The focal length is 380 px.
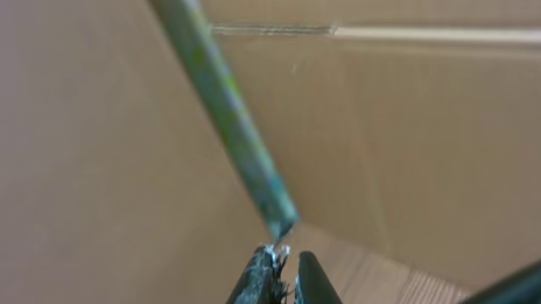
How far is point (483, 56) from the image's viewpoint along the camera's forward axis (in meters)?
0.30

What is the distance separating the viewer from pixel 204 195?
1.981ft

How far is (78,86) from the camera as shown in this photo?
1.445 ft

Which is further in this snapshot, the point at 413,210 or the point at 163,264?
the point at 163,264

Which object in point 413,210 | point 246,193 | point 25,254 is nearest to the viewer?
point 25,254

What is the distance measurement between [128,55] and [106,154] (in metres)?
0.13

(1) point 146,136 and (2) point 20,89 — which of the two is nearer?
(2) point 20,89

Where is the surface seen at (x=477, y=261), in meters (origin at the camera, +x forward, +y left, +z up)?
(0.512, -0.286, -0.152)

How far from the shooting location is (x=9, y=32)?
1.246ft

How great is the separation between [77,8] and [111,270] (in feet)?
1.09

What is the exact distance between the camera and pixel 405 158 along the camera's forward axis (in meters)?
0.46

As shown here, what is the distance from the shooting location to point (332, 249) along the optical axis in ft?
2.36

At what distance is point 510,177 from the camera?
37.4 centimetres

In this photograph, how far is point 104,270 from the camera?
0.51 metres

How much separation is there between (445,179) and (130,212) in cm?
40.7

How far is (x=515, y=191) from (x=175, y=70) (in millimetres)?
439

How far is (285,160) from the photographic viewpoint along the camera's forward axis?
2.170ft

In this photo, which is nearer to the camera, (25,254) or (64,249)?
(25,254)

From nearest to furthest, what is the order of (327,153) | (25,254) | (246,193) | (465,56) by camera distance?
1. (465,56)
2. (25,254)
3. (327,153)
4. (246,193)

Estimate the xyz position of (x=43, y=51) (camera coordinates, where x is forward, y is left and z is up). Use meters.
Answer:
(0.407, 0.239, 0.106)

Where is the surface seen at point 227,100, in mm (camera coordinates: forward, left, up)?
(598, 66, 81)

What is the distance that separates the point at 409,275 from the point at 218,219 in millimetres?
330

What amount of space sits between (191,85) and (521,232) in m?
0.46
